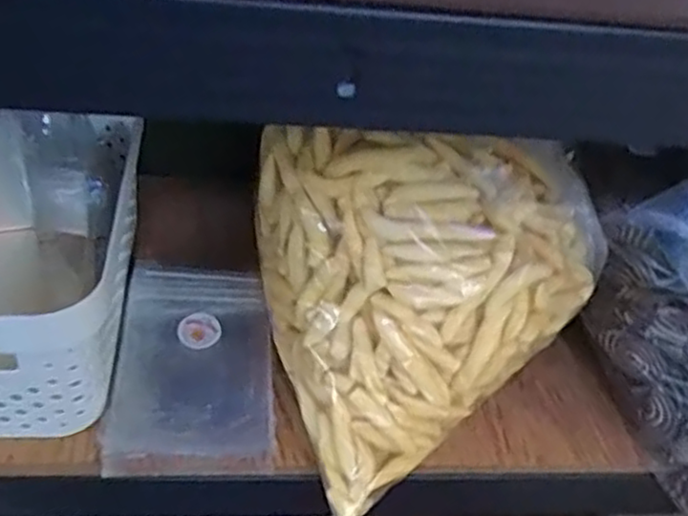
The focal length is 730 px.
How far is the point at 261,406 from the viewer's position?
1.530 ft

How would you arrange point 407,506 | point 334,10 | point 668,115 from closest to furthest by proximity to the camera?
point 334,10, point 668,115, point 407,506

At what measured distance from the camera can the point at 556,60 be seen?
27.3 cm

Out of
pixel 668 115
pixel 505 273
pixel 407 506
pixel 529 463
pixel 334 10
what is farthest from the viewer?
pixel 407 506

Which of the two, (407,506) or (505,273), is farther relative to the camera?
(407,506)

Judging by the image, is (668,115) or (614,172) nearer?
(668,115)

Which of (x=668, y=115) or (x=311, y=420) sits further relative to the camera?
(x=311, y=420)

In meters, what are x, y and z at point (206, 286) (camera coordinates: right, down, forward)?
(-0.101, 0.021, 0.535)

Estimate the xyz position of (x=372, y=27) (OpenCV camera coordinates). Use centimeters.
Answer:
(1.0, -8.0, 25.4)

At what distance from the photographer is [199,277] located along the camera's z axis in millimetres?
537

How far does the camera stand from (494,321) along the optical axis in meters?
0.416

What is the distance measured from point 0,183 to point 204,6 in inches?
9.43

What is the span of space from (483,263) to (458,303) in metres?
0.027

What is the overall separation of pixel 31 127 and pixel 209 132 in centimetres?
19.6

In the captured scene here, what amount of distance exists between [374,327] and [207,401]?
13.0cm

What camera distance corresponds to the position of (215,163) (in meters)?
0.647

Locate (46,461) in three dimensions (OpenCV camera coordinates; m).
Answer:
(-0.179, 0.122, 0.433)

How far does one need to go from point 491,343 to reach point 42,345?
0.812 ft

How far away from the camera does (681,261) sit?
1.441 feet

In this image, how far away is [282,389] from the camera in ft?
1.591

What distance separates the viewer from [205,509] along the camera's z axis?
0.461 meters

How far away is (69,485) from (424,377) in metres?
0.225

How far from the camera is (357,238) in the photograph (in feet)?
1.335
